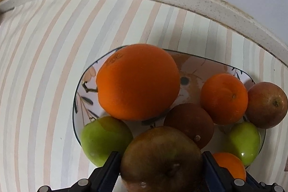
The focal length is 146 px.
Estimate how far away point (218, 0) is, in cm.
17.3
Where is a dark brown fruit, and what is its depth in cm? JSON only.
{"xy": [190, 124], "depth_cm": 13.7}
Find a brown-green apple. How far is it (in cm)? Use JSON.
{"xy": [161, 165], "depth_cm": 8.9}
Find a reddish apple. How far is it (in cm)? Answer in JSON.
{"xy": [267, 104], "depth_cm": 13.9}
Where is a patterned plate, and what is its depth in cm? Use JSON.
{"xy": [209, 65], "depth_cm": 18.3}
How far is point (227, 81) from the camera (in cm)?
15.1
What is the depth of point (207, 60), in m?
0.179
